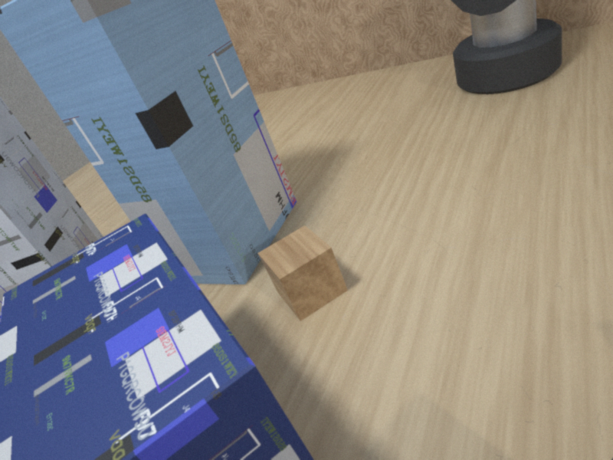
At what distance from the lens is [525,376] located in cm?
16.2

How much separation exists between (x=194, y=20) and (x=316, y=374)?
0.641 feet

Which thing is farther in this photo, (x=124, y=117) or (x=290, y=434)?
(x=124, y=117)

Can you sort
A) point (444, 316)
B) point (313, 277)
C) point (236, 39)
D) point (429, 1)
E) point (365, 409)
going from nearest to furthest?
point (365, 409) < point (444, 316) < point (313, 277) < point (429, 1) < point (236, 39)

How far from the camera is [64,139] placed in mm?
3395

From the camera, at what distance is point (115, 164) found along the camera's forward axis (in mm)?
236

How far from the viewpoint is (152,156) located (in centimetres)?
22.2

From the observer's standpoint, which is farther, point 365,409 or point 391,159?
point 391,159

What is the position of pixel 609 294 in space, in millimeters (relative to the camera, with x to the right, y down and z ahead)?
(125, 27, 178)

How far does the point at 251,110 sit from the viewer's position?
27.9 cm

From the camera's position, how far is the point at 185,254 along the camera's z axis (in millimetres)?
266

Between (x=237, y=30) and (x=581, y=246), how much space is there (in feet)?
1.675

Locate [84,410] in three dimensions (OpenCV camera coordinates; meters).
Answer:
(-0.056, 0.046, 0.110)

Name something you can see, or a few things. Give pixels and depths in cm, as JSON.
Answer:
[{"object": "cube", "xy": [303, 271], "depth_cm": 21.3}]

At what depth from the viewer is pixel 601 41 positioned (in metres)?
0.381

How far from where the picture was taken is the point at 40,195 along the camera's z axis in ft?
0.891

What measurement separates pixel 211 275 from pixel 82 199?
0.315 metres

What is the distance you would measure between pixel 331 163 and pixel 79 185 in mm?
366
